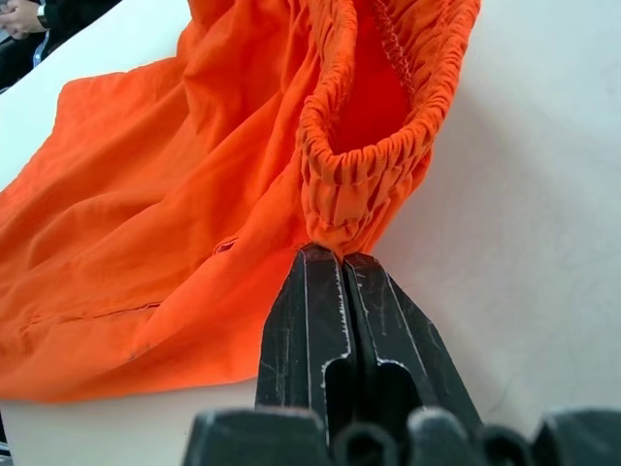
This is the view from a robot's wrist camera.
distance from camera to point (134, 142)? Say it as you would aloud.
nine inches

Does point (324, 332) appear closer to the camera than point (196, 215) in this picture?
yes

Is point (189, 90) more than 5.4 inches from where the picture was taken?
yes

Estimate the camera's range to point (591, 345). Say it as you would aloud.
four inches

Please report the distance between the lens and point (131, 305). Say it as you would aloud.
six inches

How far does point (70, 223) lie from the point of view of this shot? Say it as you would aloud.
eight inches

